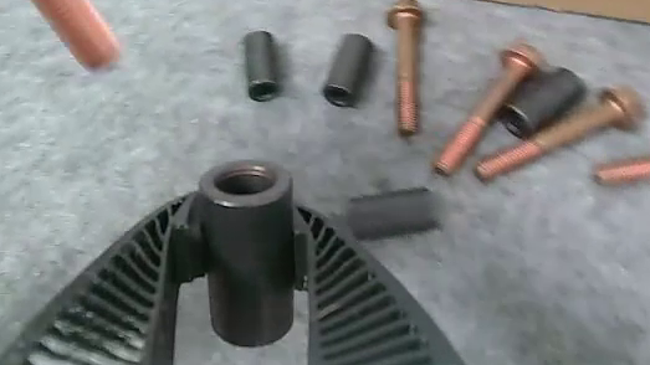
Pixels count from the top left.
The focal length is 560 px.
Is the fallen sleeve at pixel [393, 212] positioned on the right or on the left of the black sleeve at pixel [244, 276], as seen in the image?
right
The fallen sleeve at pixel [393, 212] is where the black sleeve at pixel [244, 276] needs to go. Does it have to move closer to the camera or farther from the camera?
farther
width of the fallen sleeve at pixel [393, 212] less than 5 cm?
Yes
